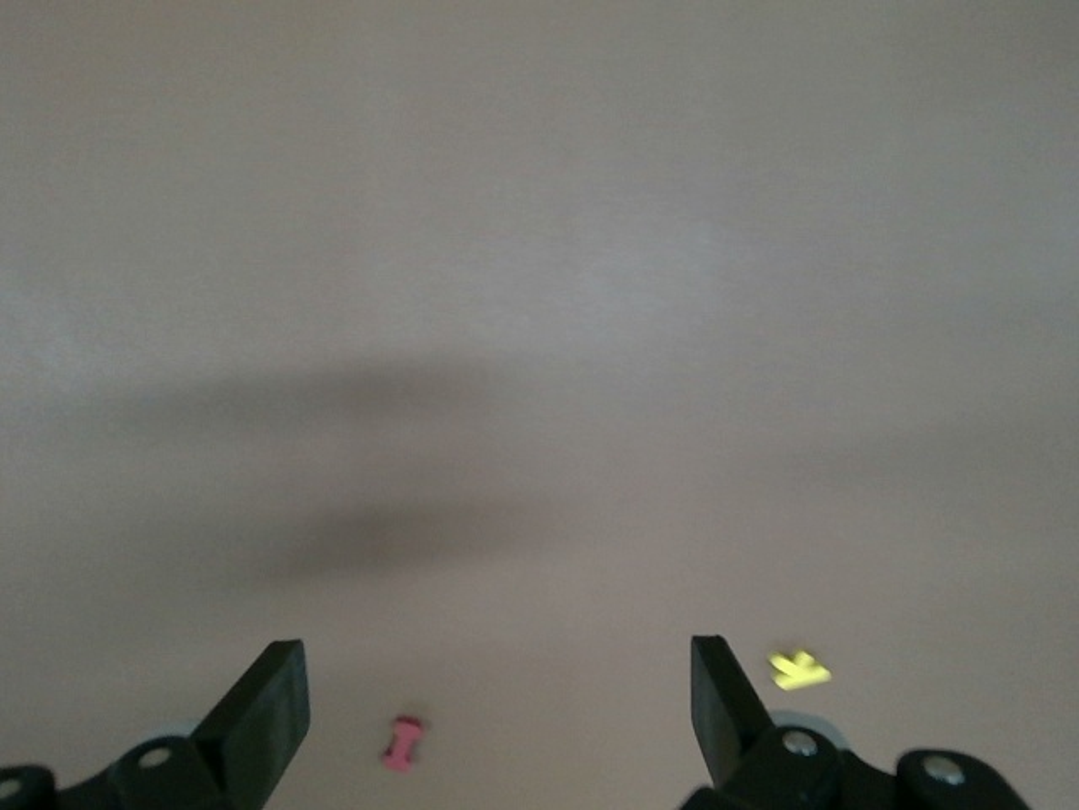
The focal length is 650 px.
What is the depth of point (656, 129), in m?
0.37
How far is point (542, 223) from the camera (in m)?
0.37
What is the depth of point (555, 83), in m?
0.36
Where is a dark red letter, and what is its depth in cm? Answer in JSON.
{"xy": [405, 743], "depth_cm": 39.8}
